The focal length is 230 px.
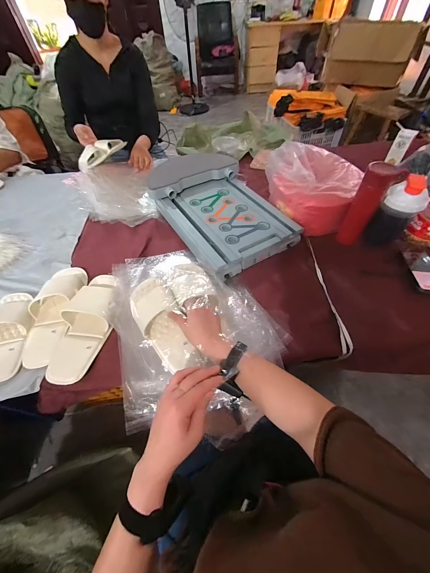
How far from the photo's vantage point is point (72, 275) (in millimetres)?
672

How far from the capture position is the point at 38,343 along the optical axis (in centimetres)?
57.0

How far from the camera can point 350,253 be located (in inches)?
27.28

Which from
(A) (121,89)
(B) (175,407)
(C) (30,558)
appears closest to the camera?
(B) (175,407)

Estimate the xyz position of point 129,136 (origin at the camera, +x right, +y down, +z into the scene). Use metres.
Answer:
(-0.462, -0.810, 1.261)

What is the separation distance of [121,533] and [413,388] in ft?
4.439

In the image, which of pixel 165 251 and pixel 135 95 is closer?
pixel 165 251

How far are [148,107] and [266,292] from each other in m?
1.231

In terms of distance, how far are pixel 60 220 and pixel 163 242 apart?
46.6 cm

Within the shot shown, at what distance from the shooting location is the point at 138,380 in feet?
1.687

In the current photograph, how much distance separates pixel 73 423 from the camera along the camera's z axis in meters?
1.140

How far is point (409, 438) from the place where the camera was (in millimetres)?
1046

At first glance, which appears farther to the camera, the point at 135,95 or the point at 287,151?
the point at 135,95

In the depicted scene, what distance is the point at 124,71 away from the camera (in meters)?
1.108

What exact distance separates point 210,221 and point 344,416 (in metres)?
0.586

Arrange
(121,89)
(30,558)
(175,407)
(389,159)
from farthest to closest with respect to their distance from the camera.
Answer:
(121,89)
(389,159)
(30,558)
(175,407)

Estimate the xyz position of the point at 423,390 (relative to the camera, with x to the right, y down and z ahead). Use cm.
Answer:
(99.4, 49.6, 111.0)

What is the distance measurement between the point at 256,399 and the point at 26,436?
127.9 centimetres

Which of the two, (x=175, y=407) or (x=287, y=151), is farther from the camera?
(x=287, y=151)

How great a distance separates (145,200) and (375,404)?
1352 mm

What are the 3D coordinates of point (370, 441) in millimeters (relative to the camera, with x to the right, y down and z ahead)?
(190, 190, 284)

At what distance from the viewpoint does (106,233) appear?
0.800 meters

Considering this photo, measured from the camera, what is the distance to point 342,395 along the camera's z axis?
110.0 centimetres
